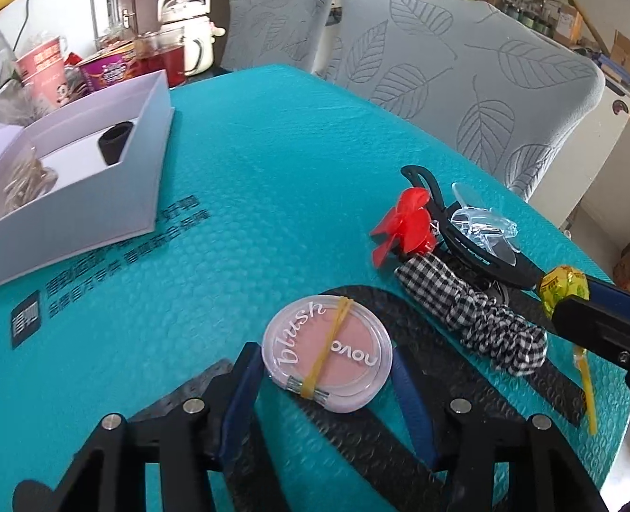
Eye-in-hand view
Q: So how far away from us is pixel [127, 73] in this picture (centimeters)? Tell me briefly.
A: Pixel [127, 73] is at a depth of 33.8 cm.
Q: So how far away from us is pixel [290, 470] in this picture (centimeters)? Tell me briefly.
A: Pixel [290, 470] is at a depth of 9.8 cm.
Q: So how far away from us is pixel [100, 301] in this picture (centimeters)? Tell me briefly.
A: Pixel [100, 301] is at a depth of 14.1 cm.
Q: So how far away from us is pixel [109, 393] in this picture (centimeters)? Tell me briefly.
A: Pixel [109, 393] is at a depth of 10.9 cm.
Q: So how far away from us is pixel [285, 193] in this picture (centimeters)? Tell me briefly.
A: Pixel [285, 193] is at a depth of 20.3 cm.
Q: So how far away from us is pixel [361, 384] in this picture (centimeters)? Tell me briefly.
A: Pixel [361, 384] is at a depth of 10.2 cm.
